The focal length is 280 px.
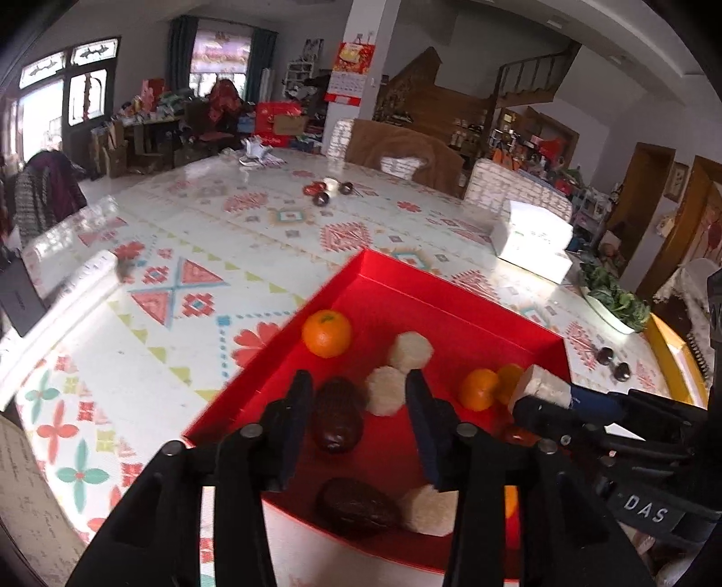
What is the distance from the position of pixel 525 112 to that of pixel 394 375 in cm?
488.2

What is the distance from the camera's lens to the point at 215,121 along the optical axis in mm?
2458

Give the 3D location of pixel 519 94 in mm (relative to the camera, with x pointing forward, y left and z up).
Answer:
(3003, -2610, 3440)

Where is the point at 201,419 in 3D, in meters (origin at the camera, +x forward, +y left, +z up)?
(0.118, 0.082, -0.059)

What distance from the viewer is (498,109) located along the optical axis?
2.228 meters

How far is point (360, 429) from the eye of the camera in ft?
0.487

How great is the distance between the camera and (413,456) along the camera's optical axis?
6.22 inches

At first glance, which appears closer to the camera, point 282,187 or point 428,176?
point 282,187

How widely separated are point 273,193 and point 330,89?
2409mm

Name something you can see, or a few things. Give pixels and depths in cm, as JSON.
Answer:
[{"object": "dark fruit", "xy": [339, 416], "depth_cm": 14.5}]

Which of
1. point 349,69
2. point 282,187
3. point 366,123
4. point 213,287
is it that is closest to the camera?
point 213,287

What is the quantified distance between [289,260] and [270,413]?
233mm

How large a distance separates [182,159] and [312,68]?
159.45 inches

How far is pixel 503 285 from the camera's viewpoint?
360mm

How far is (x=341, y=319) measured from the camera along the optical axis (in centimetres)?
19.8

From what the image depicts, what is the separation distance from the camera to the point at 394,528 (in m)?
0.119

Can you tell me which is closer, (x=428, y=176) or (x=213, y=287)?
(x=213, y=287)

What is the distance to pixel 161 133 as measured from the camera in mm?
2382
